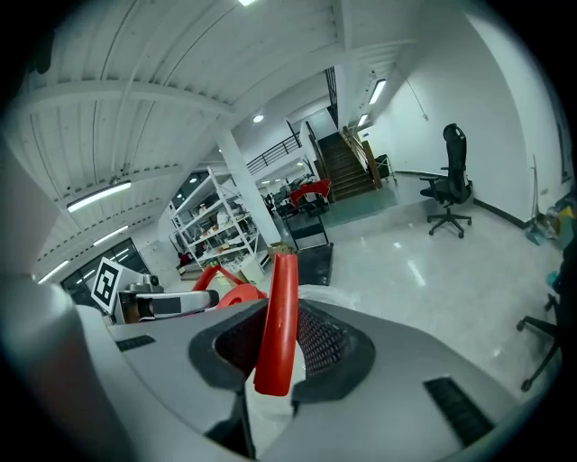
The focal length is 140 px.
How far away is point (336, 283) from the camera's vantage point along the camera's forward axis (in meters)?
1.40

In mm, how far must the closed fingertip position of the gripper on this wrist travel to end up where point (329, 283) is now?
1513

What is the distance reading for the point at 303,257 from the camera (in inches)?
75.37

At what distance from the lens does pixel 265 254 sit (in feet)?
8.78

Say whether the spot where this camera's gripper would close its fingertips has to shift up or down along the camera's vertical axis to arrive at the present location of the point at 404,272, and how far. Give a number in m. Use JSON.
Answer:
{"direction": "down", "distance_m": 0.316}

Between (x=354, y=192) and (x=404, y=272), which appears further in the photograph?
(x=354, y=192)

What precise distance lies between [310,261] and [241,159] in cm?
211.6

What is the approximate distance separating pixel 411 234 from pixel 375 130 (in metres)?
4.68

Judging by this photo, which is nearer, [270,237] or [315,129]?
[270,237]

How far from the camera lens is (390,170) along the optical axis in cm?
337.9

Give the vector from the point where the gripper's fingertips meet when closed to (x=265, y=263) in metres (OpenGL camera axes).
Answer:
(-0.375, -0.520, -2.477)

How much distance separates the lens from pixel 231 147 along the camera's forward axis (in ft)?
6.90

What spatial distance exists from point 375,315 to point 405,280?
461 millimetres

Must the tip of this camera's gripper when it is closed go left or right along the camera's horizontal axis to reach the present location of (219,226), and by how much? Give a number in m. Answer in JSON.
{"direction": "left", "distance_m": 1.183}

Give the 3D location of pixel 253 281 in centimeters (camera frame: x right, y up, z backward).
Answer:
(-50.6, -75.2, -209.9)

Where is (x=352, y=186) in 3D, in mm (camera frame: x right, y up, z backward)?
(1995, 1416, -3652)

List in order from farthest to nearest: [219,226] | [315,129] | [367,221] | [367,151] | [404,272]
[315,129] → [367,151] → [219,226] → [367,221] → [404,272]

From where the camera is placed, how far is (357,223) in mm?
1991

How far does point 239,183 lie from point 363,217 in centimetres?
217.1

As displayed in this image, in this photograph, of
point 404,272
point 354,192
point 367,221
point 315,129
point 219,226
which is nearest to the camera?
point 404,272

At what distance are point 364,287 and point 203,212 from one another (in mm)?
2668

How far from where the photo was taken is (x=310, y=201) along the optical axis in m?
4.07

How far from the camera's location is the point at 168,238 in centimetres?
484.1

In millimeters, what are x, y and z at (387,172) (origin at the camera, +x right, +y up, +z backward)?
(2790, 1686, -3032)

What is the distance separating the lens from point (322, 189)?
9.203ft

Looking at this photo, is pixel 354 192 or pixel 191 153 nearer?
pixel 191 153

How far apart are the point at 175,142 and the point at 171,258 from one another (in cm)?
498.1
